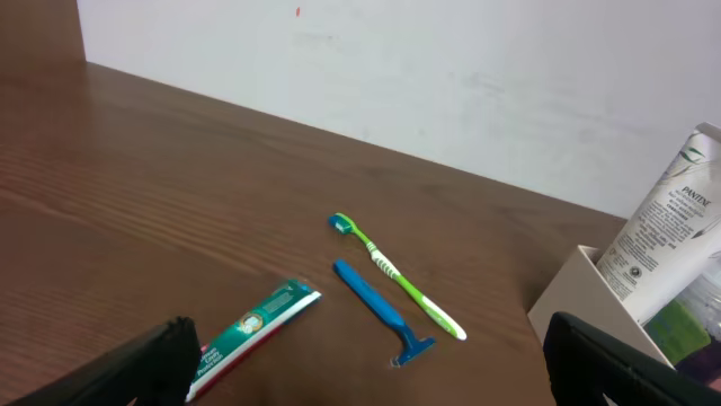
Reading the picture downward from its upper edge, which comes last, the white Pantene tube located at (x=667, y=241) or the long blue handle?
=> the long blue handle
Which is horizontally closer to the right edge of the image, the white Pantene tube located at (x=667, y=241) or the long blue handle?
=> the white Pantene tube
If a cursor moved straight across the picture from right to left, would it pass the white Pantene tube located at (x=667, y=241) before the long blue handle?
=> yes
